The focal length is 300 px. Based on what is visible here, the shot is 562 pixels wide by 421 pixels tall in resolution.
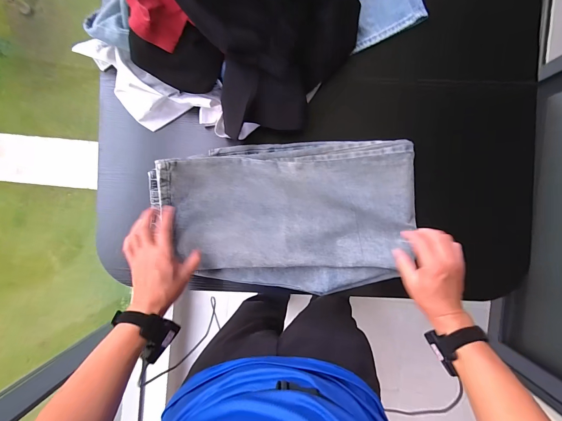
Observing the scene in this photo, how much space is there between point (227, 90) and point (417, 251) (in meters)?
0.418

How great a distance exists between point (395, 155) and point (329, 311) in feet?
1.624

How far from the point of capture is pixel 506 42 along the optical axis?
632 mm

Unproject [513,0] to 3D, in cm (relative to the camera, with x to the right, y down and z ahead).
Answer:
(47.1, -42.4, 61.1)

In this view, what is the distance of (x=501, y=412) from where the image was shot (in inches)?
14.41

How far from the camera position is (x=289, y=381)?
0.403 metres

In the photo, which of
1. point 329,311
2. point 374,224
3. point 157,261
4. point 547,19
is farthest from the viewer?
point 547,19

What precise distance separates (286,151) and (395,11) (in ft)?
1.204

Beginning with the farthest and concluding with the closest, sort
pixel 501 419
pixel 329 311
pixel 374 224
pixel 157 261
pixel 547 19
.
pixel 547 19, pixel 329 311, pixel 374 224, pixel 157 261, pixel 501 419

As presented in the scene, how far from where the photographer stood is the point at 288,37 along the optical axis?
1.626ft

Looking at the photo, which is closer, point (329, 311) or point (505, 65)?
point (505, 65)

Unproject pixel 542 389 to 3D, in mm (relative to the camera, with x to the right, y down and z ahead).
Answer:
(936, 641, 1083)

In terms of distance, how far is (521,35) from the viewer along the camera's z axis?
0.619 metres

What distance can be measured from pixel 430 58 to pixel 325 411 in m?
0.770

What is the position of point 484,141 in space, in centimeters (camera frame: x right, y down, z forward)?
(46.9, -15.9, 69.7)

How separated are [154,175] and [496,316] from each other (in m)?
1.532

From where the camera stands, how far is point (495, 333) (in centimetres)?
133.2

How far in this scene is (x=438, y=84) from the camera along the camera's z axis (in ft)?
2.420

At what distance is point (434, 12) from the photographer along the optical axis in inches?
26.66

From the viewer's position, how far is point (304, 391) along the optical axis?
1.269ft

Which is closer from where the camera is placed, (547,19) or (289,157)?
(289,157)

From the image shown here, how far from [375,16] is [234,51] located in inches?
13.27

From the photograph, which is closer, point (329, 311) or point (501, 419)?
point (501, 419)
